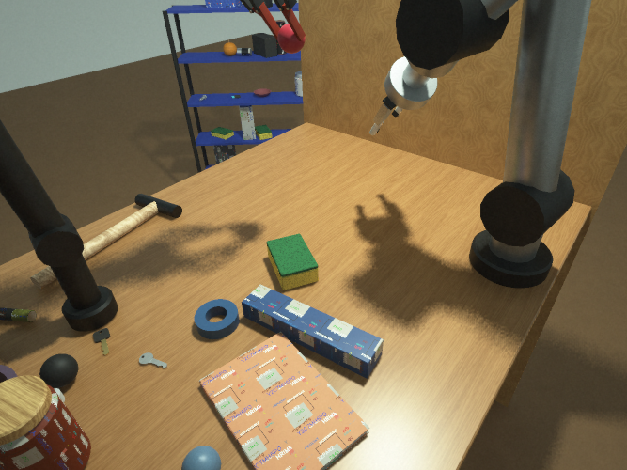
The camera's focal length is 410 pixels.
Question: How far back from the lens is the ball @ (59, 370)? Measure in centimeters. Leave out the unit.
Answer: 53.6

Question: Pixel (242, 432) and pixel (503, 213): which one is nearer to the camera?
Answer: pixel (242, 432)

Question: Where along the depth axis is pixel (52, 334), counting from the camera? Measure in centimeters. Leave out the unit.
Answer: 63.3

